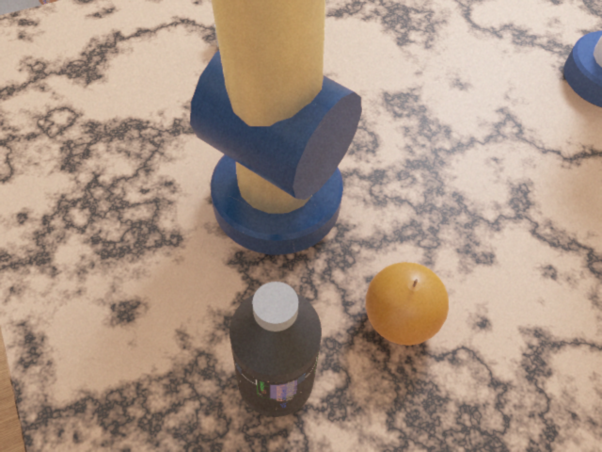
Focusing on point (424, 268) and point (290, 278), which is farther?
point (290, 278)

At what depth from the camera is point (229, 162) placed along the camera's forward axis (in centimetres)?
60.1

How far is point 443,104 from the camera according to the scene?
0.704 m

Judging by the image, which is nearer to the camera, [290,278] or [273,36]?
[273,36]

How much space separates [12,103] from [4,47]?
9.9 cm

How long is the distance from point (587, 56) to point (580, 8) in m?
0.148

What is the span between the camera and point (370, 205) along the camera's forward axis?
0.621 metres

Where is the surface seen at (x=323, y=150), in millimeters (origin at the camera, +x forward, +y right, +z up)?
(488, 18, 63)

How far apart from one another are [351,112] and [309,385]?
22.8 cm

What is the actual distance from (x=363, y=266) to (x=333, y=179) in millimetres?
93

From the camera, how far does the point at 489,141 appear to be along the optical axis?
2.214 feet

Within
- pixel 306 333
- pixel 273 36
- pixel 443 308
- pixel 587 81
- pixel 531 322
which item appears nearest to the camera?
pixel 273 36

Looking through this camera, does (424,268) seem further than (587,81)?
No

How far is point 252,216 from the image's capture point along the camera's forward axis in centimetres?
56.7

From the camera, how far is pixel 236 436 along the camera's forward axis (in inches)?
19.30

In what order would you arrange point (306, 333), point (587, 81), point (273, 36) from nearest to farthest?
point (273, 36) → point (306, 333) → point (587, 81)

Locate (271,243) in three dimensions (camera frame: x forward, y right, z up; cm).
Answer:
(56.2, -2.8, -1.7)

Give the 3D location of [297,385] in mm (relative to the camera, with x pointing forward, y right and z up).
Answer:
(443, -2, -119)

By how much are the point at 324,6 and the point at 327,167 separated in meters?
0.159

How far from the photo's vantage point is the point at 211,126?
492mm

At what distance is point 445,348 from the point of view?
538 millimetres

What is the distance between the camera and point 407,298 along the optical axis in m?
0.491

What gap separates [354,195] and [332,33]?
10.15 inches
